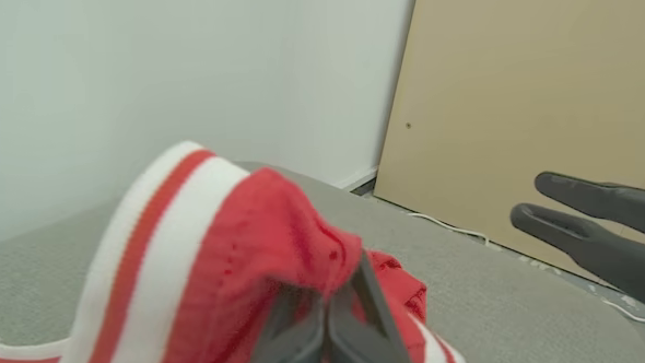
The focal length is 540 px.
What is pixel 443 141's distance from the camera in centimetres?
125.0

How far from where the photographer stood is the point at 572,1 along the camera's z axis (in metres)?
1.02

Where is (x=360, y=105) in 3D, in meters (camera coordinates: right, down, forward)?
(0.083, -0.169, 1.204)

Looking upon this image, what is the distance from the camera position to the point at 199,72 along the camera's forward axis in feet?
2.43

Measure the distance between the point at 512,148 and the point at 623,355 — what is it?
2.617 feet

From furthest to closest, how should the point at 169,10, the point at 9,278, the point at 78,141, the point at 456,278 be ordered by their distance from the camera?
the point at 169,10 > the point at 78,141 > the point at 456,278 > the point at 9,278

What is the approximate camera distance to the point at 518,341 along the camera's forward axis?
40.8cm

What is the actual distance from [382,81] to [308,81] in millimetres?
323

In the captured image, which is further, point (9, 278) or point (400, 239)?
point (400, 239)

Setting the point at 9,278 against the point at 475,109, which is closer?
the point at 9,278

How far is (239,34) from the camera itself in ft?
2.60

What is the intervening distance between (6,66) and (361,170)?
0.92 meters

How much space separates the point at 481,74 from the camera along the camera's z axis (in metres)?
1.16

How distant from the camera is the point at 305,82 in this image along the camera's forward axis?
3.220 ft

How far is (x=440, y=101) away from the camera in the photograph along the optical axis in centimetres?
122.6

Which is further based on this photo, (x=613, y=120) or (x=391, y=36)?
(x=391, y=36)

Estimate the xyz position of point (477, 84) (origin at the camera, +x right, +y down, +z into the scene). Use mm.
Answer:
(334, -209, 1167)

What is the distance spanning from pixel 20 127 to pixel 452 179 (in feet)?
3.13

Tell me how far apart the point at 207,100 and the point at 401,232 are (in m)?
0.38

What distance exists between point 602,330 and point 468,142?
813mm

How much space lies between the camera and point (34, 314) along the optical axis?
1.128 ft

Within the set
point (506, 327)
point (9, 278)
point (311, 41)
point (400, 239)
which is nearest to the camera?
point (9, 278)

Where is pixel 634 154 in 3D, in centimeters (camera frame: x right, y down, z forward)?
(60.9, -5.2, 104.2)
